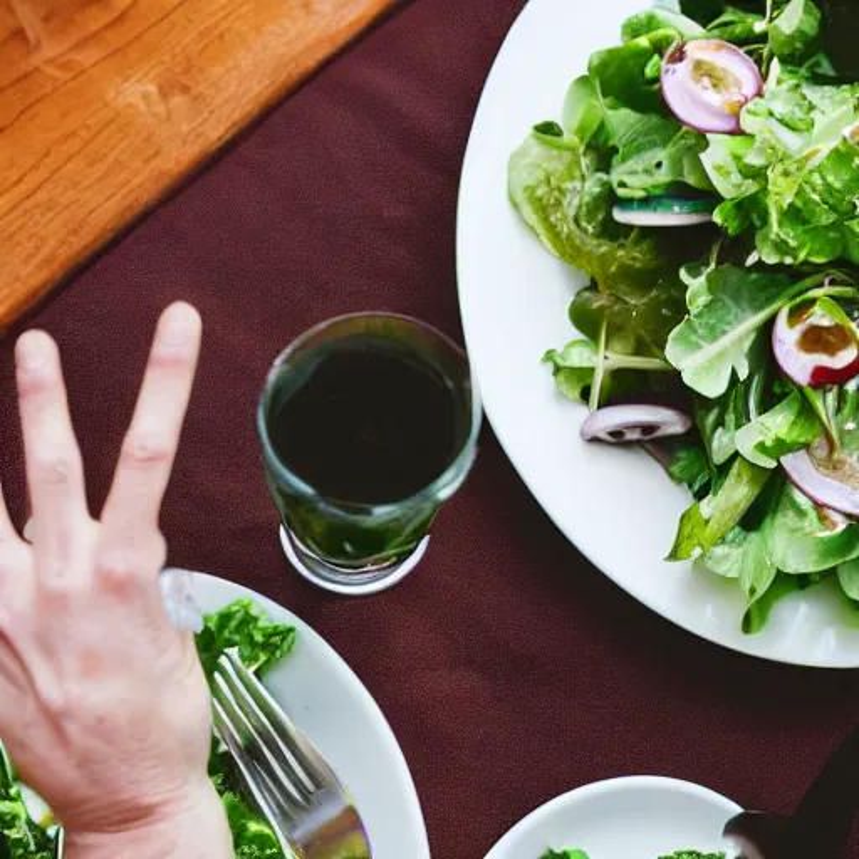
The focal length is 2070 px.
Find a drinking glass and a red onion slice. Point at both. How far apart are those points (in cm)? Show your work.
Drinking glass: at (334, 445), depth ≈ 67.8 cm
Red onion slice: at (635, 423), depth ≈ 72.2 cm
Difference in the image plane ≈ 10.3 cm
Depth difference = 72.2 − 67.8 = 4.4 cm
Total distance = √(difference in the image plane² + depth difference²) = √(10.3² + 4.4²) = 11.2 cm
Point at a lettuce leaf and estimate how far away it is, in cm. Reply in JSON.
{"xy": [596, 244], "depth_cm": 74.4}
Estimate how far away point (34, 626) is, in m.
0.621
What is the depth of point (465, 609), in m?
0.741
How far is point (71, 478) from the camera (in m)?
0.613
